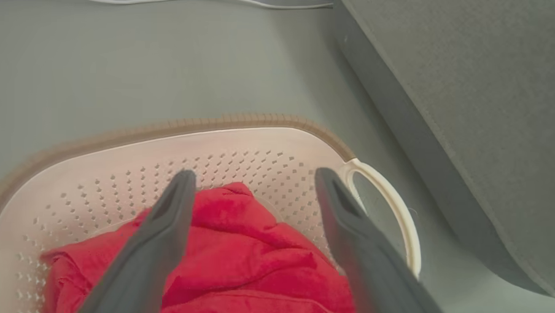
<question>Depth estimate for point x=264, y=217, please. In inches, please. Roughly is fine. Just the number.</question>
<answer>12</answer>
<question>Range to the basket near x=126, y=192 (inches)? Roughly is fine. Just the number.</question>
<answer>11</answer>
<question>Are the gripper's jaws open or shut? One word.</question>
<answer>Open</answer>
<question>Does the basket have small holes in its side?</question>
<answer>Yes, the basket's side is dotted with small holes.</answer>
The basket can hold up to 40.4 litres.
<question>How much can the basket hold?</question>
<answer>The basket can hold up to 40.4 litres.</answer>
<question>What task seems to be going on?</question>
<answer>The gripper seems to be picking up or placing red fabric in a laundry basket.</answer>
